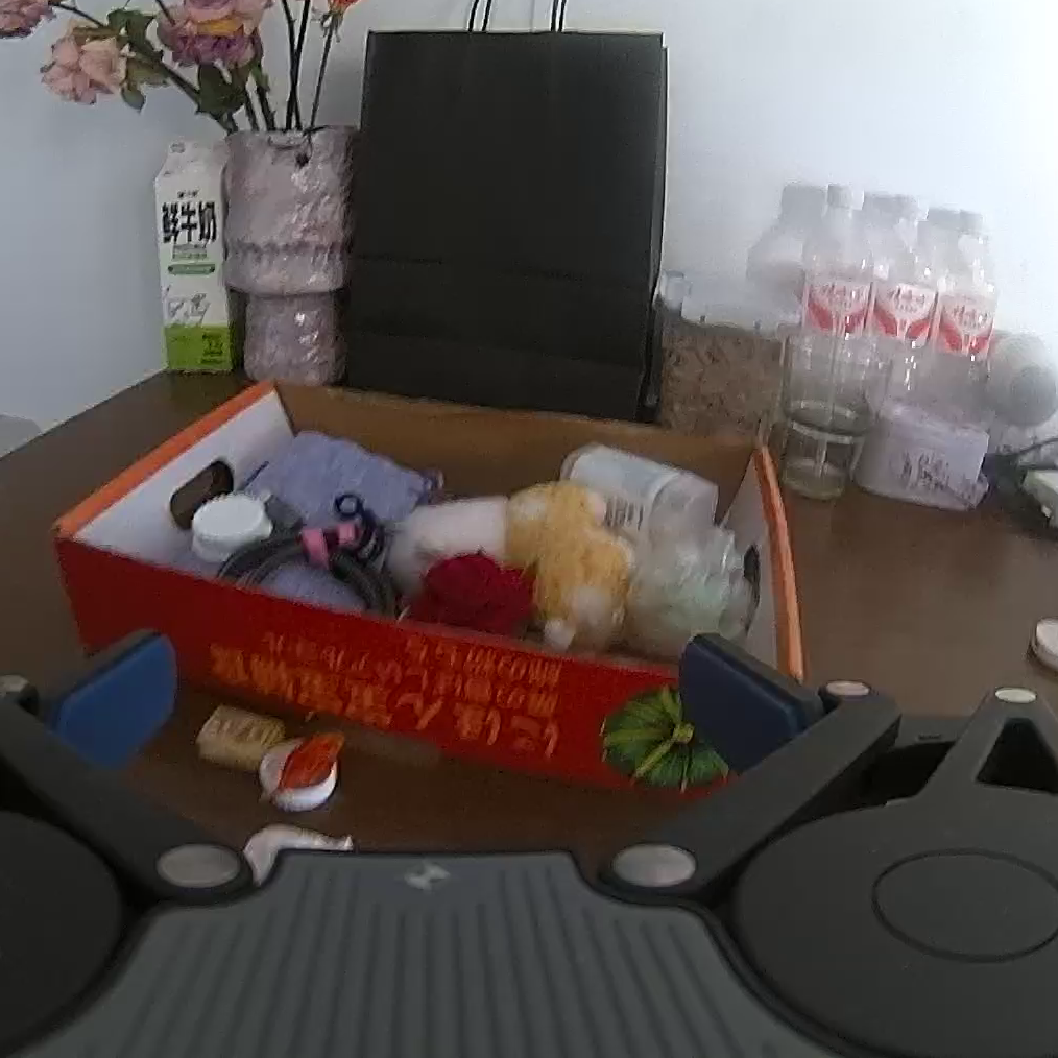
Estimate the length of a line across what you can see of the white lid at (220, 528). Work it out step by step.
Physical size ≈ 4.2 cm
Edge pixels: (192, 545), (262, 504)
Size in pixels = √((262 − 192)² + (545 − 504)²) = 81 px
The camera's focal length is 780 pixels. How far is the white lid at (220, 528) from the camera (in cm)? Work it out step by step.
Distance from the camera = focal length × physical size / size in pixels = 780 × 4.2 / 81 = 40.4 cm
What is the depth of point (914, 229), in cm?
54.7
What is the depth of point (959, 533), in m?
0.481
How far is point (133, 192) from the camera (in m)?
0.834
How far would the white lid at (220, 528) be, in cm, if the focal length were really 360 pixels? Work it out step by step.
Distance from the camera = focal length × physical size / size in pixels = 360 × 4.2 / 81 = 18.7 cm
